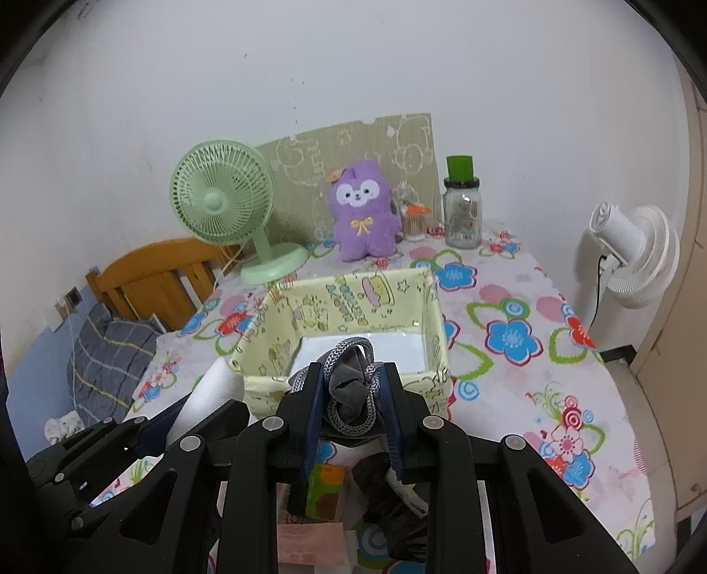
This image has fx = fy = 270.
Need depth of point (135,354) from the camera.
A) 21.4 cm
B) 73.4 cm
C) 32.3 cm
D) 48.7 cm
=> B)
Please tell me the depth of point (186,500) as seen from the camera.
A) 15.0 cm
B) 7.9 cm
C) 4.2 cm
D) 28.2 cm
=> C)
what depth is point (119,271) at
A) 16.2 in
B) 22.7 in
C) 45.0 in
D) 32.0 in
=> D)
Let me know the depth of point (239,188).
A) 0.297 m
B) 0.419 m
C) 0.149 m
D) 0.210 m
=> B)
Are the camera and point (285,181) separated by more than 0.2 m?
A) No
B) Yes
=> B)
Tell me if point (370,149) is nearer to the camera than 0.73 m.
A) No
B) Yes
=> B)
